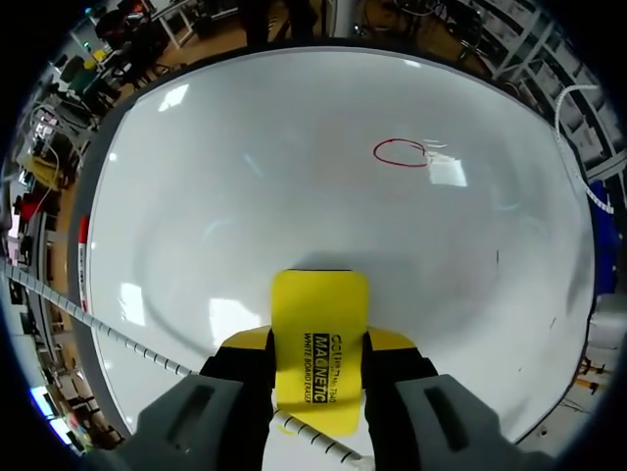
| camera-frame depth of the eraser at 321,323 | 9.1 cm |
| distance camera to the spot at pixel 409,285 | 12.4 cm |
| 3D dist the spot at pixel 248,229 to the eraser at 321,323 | 7.9 cm |
